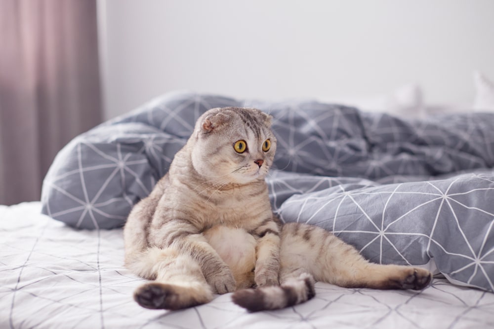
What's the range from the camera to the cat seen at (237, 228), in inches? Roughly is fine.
31 in.
